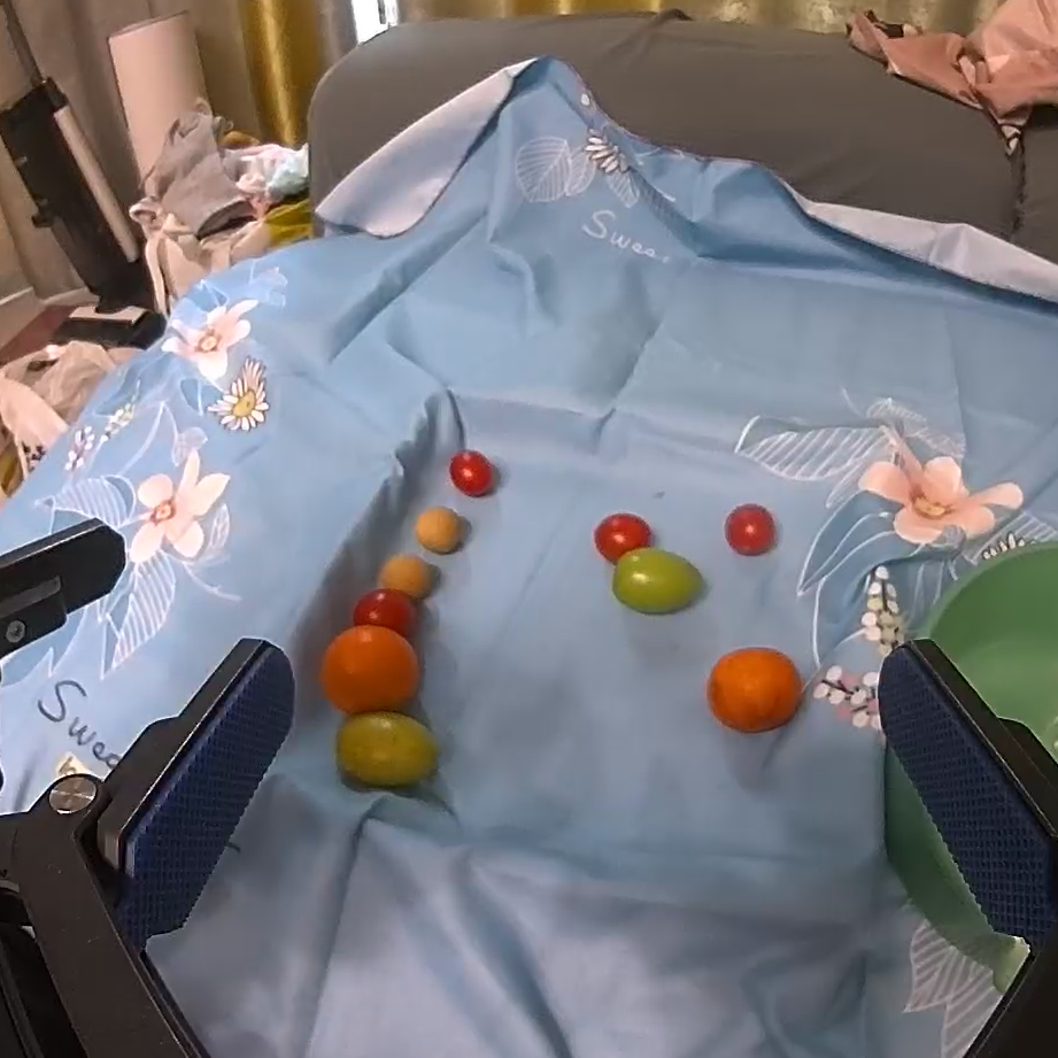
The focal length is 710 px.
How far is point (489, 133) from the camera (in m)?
0.654
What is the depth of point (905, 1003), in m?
0.192
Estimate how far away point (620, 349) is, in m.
0.498
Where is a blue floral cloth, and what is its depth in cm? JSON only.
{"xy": [633, 919], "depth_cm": 22.2}
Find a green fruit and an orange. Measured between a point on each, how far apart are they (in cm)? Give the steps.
Green fruit: pixel (651, 582), depth ≈ 34.8 cm
Orange: pixel (754, 686), depth ≈ 28.9 cm
Gap in the image plane ≈ 5.4 cm
Depth gap = 34.8 - 28.9 = 5.9 cm
Distance = sqrt(gap in the image plane^2 + depth gap^2) = sqrt(5.4^2 + 5.9^2) = 8.0 cm
